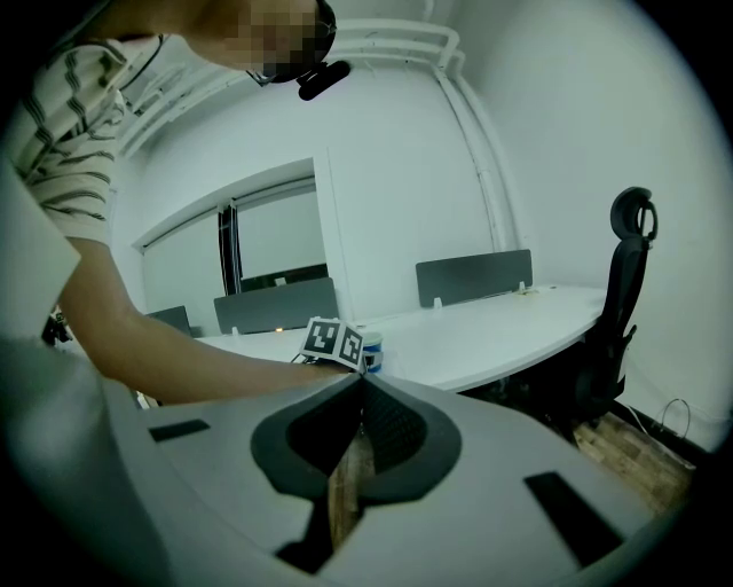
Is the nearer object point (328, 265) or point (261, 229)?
point (328, 265)

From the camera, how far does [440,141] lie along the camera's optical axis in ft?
2.980

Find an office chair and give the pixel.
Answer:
[624, 299]

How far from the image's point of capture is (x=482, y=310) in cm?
69.2

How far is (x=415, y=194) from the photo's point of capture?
0.935m

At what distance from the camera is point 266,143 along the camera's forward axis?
0.888m

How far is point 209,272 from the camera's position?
1.076m

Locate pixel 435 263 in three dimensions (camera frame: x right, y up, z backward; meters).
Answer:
(0.364, 0.140, -0.848)

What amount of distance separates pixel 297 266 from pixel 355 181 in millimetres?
664

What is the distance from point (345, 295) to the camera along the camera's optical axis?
0.963m

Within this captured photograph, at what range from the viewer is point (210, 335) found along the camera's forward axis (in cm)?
110.0

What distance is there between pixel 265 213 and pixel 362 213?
0.741 metres

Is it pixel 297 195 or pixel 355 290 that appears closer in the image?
pixel 355 290

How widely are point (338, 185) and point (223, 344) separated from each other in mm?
1095

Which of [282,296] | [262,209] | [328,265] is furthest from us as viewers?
[262,209]

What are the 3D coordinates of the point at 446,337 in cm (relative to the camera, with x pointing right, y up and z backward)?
(25.9, -15.1, -51.2)

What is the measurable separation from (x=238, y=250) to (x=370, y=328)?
1137 millimetres

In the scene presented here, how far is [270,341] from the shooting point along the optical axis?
737 millimetres
